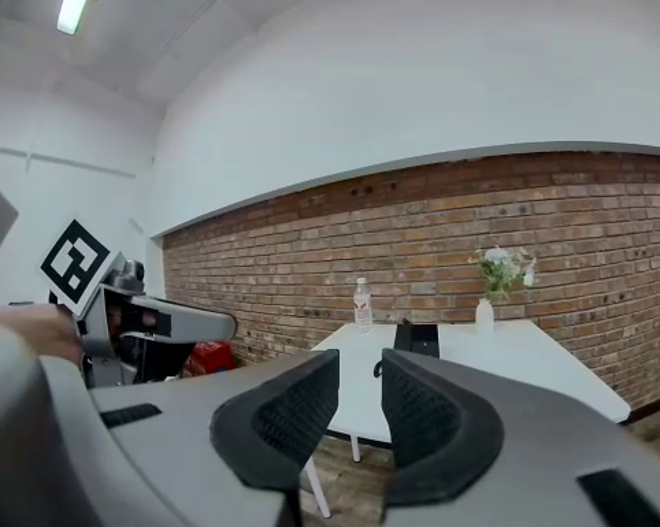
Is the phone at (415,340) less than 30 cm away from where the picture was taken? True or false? false
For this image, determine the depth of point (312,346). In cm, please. The depth is 111.6 cm.
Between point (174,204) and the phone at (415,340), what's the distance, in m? My estimate is 2.096 m.
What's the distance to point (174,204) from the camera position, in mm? I'd estimate 1613 mm.
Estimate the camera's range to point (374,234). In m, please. Somewhere near 0.925 m.
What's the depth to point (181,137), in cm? I'd say 160.2 cm.
